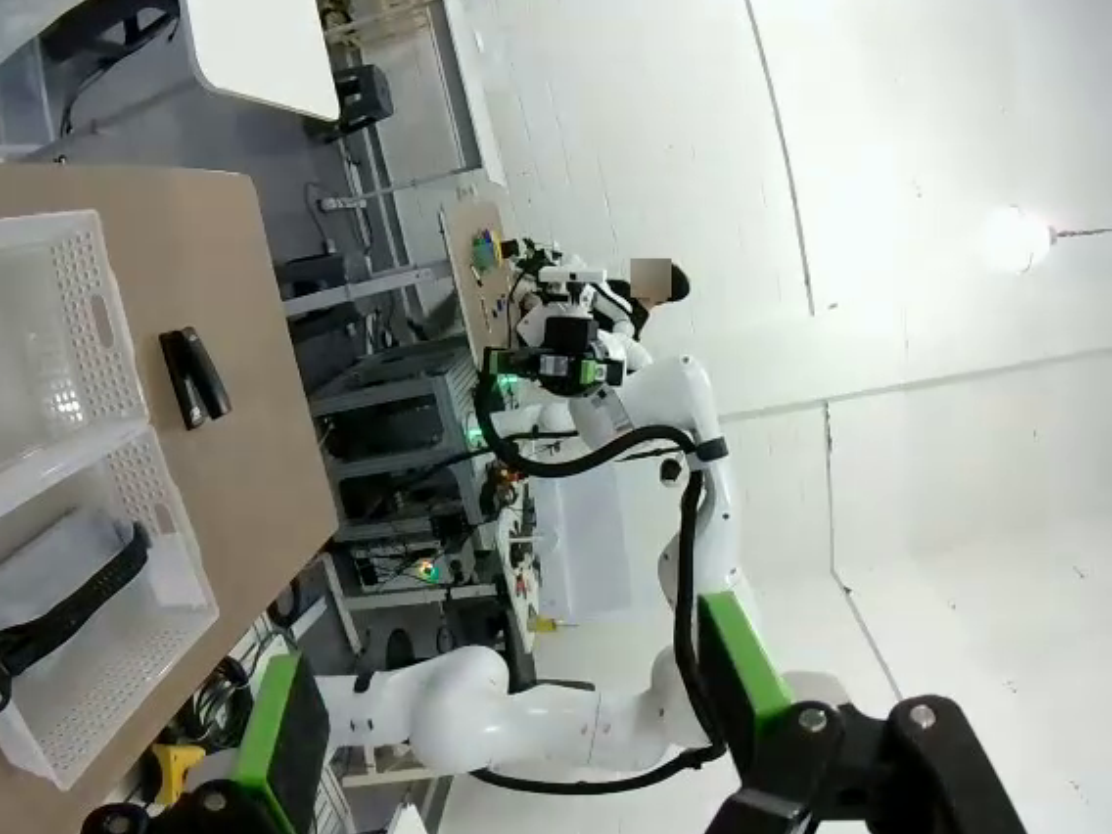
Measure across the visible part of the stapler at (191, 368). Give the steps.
Real span ≈ 10.8 cm
Opposite edges: (179, 329), (208, 417)
Span in the image = √((208 − 179)² + (417 − 329)²) = 93 px
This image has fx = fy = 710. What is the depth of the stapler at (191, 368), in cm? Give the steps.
Distance = focal length × real span / span in the image = 710 × 10.8 / 93 = 82.5 cm
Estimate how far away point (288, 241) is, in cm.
282.5
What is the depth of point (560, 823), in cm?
270.9
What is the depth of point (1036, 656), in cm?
245.6
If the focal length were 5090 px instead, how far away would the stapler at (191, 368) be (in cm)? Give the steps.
Distance = focal length × real span / span in the image = 5090 × 10.8 / 93 = 591.1 cm
